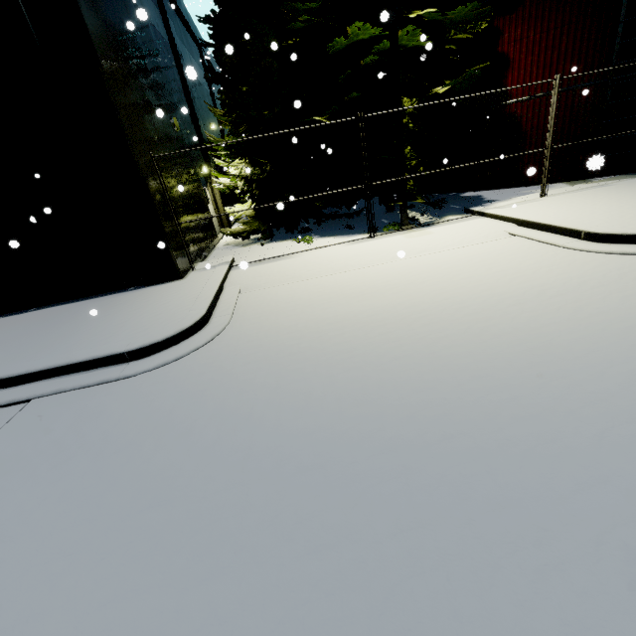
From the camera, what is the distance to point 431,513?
2201 millimetres

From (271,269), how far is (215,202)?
9284mm

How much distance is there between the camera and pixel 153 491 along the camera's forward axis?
109 inches

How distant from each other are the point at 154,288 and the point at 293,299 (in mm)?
3942

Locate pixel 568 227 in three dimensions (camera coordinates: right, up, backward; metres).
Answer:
(5.08, 1.84, -6.43)

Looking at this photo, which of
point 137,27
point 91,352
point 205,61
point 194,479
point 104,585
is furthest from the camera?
point 205,61

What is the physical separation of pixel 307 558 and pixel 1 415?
4889 mm

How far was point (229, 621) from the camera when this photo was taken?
1.86 meters

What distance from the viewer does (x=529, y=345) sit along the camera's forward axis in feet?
12.0

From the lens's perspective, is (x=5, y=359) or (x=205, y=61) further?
(x=205, y=61)

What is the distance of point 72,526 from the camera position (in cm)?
262

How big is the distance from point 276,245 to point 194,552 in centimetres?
931

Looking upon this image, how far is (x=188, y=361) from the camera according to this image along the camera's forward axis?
4762mm

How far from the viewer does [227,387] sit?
157 inches

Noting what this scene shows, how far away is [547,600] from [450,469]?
0.87 meters

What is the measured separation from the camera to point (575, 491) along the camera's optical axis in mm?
2168

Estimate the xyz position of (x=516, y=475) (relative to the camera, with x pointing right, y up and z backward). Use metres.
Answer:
(1.46, -1.16, -2.34)

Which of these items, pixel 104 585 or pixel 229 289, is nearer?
pixel 104 585

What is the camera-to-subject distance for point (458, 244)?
7578mm

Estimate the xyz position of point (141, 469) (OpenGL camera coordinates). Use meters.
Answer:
(-1.68, -1.44, -3.03)

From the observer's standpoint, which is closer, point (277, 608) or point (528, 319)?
point (277, 608)

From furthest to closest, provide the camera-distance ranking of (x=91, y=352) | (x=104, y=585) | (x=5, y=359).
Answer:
(x=5, y=359) > (x=91, y=352) > (x=104, y=585)

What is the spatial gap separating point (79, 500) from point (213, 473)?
123 centimetres
